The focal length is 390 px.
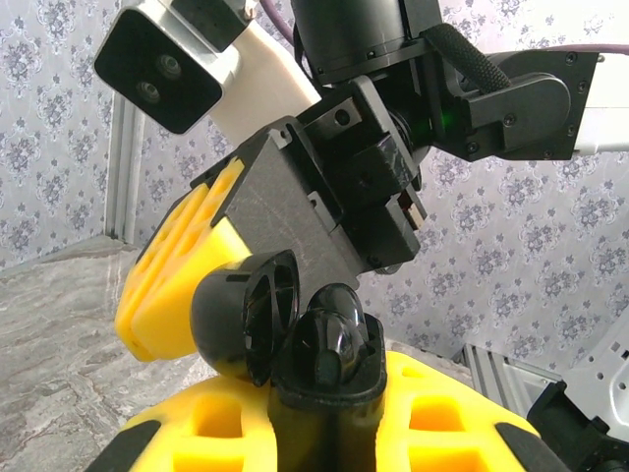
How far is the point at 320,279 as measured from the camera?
116mm

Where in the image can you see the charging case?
(329, 365)

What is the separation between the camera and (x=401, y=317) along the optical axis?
2.395ft

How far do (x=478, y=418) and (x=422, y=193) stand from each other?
63.0 centimetres

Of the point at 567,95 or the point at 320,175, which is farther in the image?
the point at 567,95

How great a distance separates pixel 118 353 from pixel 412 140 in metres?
0.452

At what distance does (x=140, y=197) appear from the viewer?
798 millimetres

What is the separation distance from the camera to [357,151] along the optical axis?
12.7 centimetres

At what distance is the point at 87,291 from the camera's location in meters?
0.575

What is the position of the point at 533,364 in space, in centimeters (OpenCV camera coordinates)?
(40.2, 23.3, 69.7)

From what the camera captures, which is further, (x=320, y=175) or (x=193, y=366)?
(x=193, y=366)

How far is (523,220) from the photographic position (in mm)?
634

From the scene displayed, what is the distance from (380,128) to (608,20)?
629 millimetres

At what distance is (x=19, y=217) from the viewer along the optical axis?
23.36 inches

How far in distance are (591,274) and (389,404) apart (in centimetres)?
72.7

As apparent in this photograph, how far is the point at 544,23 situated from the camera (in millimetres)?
551

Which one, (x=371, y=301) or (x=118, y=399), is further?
(x=371, y=301)

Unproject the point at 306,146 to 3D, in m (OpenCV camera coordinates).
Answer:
(-0.002, -0.029, 0.123)
